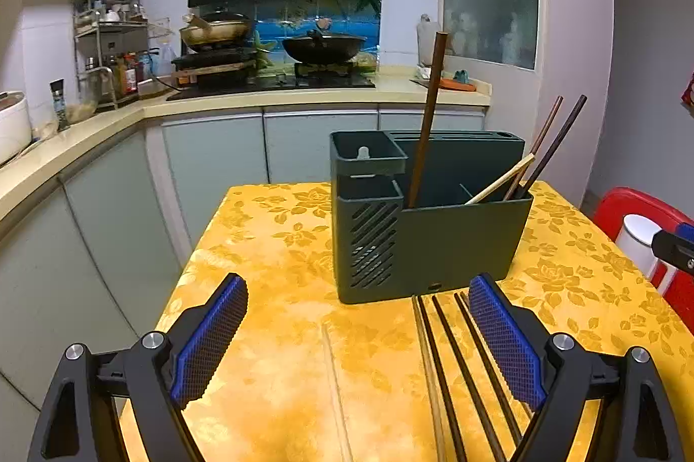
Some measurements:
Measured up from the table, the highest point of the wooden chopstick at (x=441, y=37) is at 25.9 cm.
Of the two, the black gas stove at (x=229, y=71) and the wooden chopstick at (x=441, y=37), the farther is the black gas stove.
